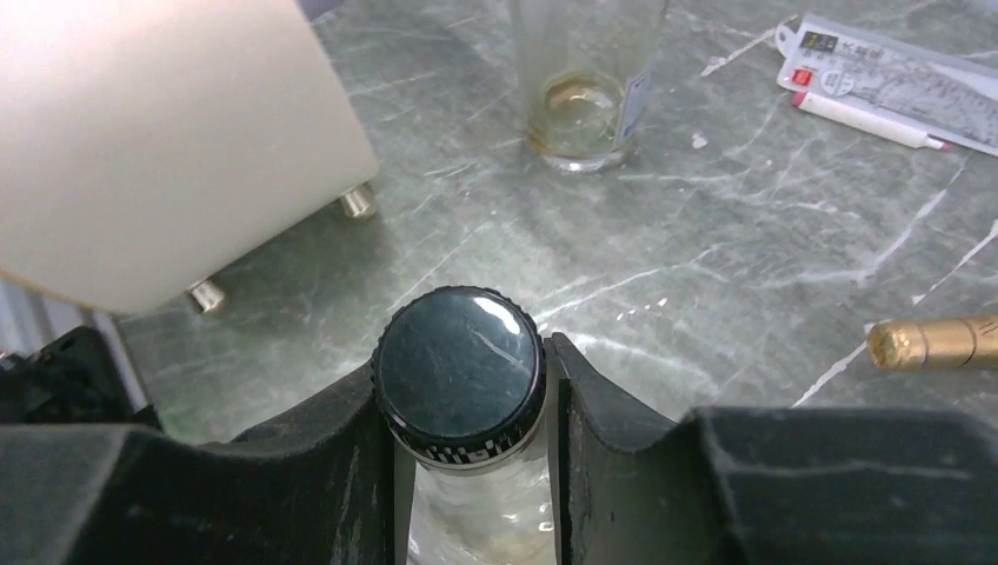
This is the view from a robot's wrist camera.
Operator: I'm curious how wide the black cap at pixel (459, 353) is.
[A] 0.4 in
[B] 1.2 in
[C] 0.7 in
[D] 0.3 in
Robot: B
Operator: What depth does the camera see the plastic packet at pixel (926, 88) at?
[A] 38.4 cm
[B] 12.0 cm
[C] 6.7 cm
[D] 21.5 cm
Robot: A
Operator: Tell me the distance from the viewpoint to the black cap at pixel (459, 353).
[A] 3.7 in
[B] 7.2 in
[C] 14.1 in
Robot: A
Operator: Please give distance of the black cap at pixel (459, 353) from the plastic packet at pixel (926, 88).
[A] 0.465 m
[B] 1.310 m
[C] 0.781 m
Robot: A
